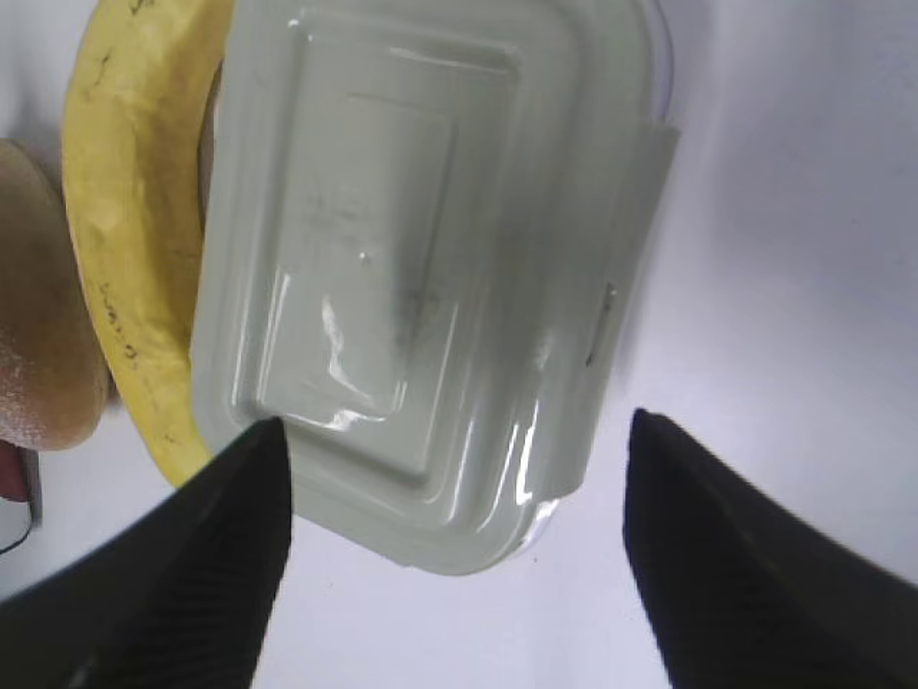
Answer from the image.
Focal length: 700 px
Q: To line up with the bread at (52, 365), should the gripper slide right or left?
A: left
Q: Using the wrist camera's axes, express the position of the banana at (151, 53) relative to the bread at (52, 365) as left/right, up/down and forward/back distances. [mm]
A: right by 48, up by 95 and back by 33
